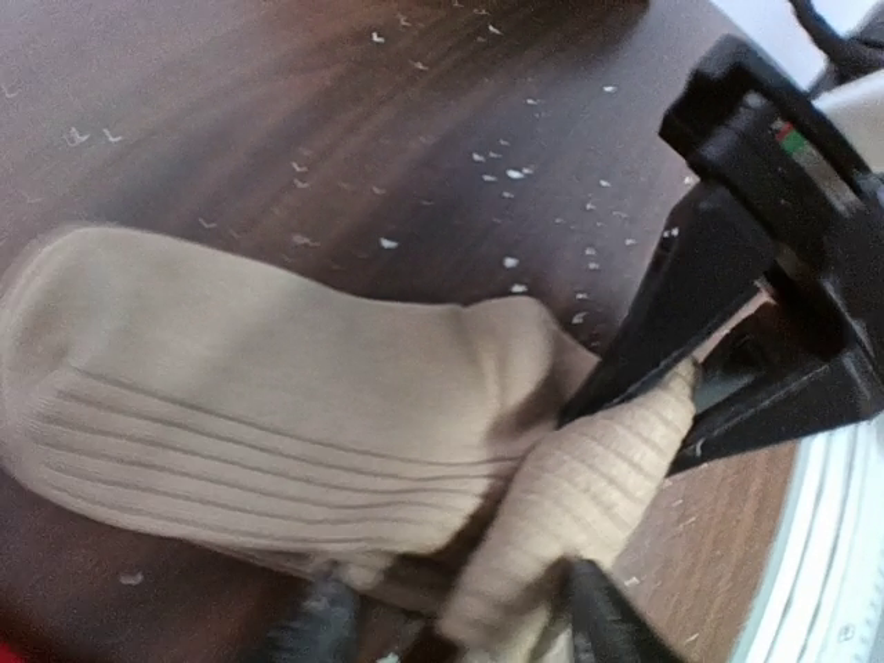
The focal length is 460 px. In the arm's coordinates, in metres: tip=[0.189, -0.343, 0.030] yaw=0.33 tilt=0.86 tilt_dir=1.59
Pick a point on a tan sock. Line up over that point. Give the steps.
Tan sock: at (247, 401)
Going straight down, the gripper lands at: (458, 581)
Offset right in the image ≈ -0.051 m
Offset up in the image ≈ 0.041 m
Image right, in the arm's axes = (cos(yaw), sin(yaw)) = (cos(0.33), sin(0.33)) = (0.946, 0.324)
Image up, in the arm's axes = (-sin(yaw), cos(yaw)) = (-0.324, 0.946)
Move = offset right × image right + offset up × image up = -0.051 × (0.946, 0.324) + 0.041 × (-0.324, 0.946) = (-0.062, 0.022) m
Goal = tip + move = (0.189, -0.343) + (-0.062, 0.022) = (0.127, -0.321) m
Distance to move = √((-0.062)² + 0.022²) = 0.066 m
Lined up before the move (within 0.02 m)? 0.066 ≥ 0.02, so no
